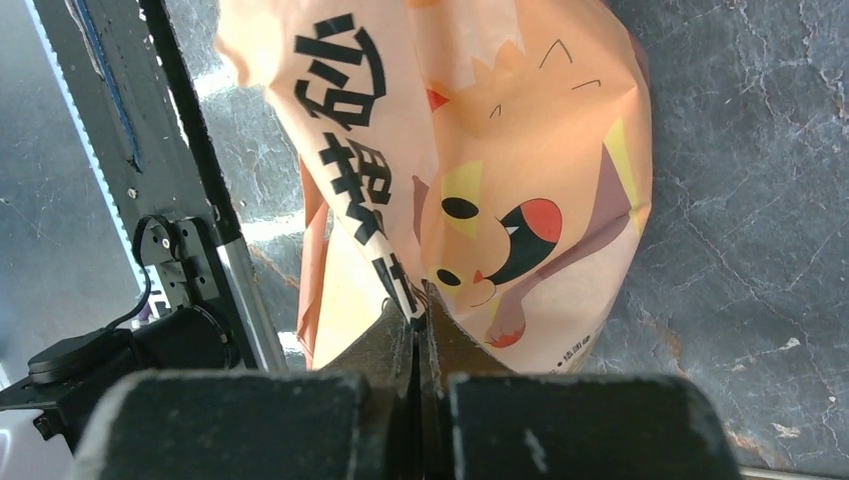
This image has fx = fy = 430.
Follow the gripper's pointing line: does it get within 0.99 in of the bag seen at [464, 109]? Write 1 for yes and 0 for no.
0
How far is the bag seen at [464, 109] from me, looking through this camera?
Roughly 5.3 in.
